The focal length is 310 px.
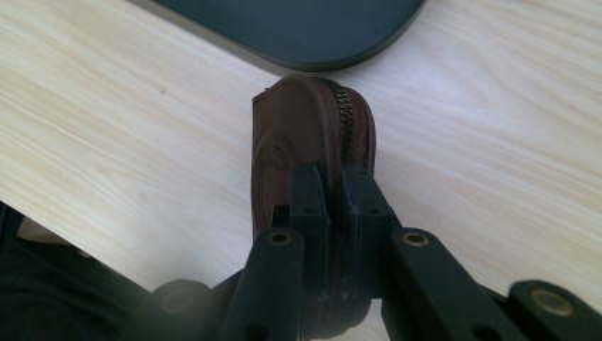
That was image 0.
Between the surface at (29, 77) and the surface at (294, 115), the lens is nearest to the surface at (294, 115).
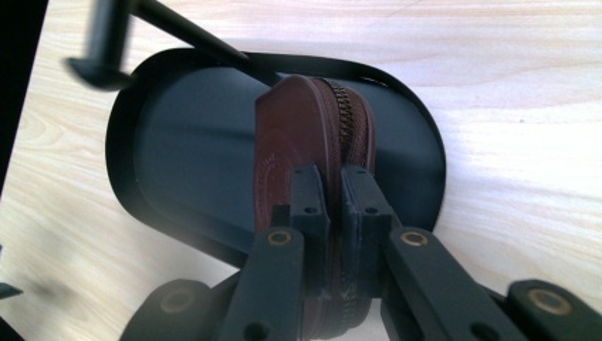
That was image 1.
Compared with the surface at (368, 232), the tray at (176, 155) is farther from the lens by 21.2 centimeters.
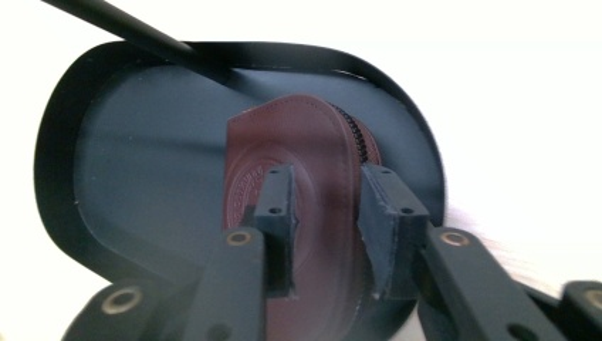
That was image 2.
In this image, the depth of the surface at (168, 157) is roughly 21.6 centimeters.
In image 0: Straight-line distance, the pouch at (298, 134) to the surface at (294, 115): 0.8 centimeters.
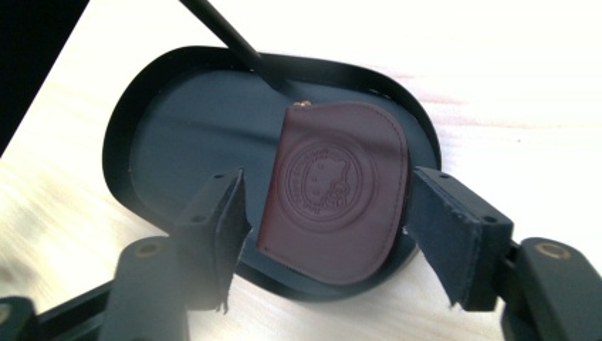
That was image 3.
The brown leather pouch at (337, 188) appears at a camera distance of 18.1 centimeters.
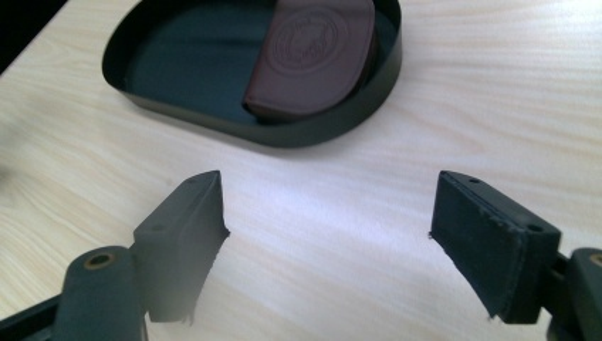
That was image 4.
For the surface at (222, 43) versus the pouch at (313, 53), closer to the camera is the pouch at (313, 53).
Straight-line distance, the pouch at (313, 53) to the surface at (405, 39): 7.5 centimeters.
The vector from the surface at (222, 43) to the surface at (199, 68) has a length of 3.4 centimeters.
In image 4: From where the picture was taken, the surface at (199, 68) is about 29.4 centimeters away.
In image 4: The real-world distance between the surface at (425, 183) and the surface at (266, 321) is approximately 12.2 centimeters.
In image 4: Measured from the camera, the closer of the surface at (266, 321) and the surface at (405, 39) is the surface at (266, 321).
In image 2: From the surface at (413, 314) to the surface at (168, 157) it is 17.9 centimeters.
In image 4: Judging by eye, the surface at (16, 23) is 53.0 centimeters from the camera.
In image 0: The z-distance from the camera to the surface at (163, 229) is 23.9 centimeters.
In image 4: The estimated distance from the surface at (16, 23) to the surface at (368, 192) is 68.4 centimeters.
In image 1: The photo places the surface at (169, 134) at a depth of 29.5 centimeters.
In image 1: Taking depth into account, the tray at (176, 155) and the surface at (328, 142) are 22.0 centimeters apart.
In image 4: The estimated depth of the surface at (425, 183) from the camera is 18.1 centimeters.
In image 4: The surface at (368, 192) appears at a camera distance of 19.0 centimeters.
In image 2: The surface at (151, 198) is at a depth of 21.9 centimeters.
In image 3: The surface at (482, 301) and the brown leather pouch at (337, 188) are 11.1 centimeters apart.
